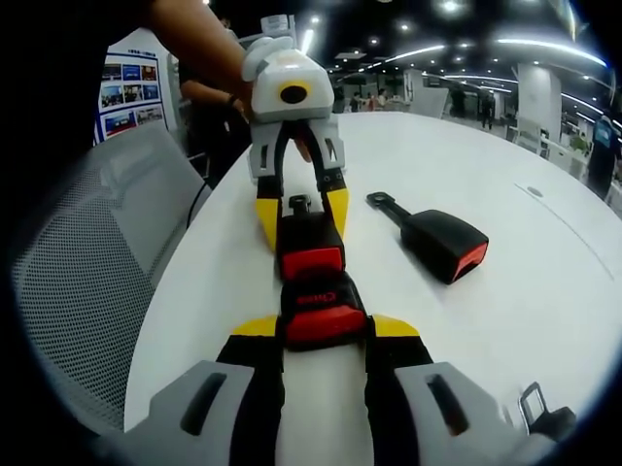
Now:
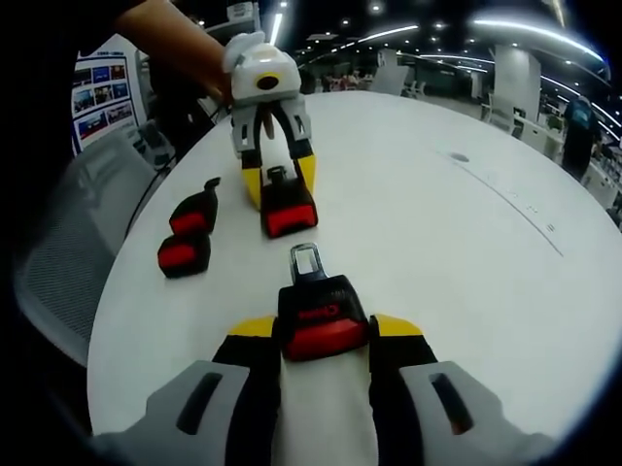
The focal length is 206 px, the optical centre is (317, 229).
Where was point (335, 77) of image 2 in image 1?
[363, 97]
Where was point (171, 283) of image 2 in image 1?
[300, 362]
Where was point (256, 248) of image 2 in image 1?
[422, 302]
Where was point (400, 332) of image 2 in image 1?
on the gripper
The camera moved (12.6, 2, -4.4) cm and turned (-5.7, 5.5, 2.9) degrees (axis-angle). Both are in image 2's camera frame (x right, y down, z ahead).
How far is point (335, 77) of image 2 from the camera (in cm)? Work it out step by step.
Match in image 1: (363, 97)
Lens distortion: too large to triangulate
Depth ≈ 442.4 cm
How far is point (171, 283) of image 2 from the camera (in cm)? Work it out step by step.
Match in image 1: (300, 362)
Lens distortion: too large to triangulate
Depth ≈ 16.1 cm
